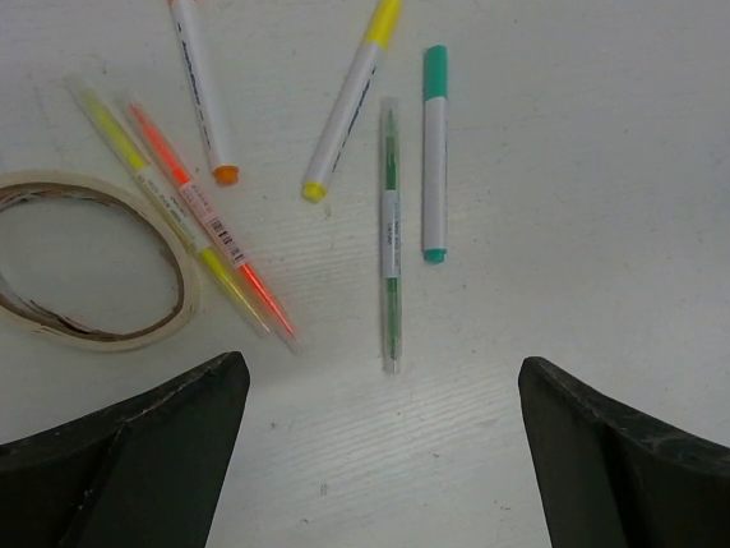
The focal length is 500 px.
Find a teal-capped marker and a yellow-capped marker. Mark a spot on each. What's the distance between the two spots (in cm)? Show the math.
Teal-capped marker: at (435, 146), depth ≈ 28.2 cm
Yellow-capped marker: at (384, 21), depth ≈ 27.5 cm
Difference across the image ≈ 7.3 cm
Depth difference = 28.2 - 27.5 = 0.7 cm
Total distance = √(difference across the image² + depth difference²) = √(7.3² + 0.7²) = 7.3 cm
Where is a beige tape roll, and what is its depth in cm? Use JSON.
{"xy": [23, 187], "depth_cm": 22.3}
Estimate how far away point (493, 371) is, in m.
0.301
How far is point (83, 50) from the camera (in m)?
0.241
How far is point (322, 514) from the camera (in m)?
0.272
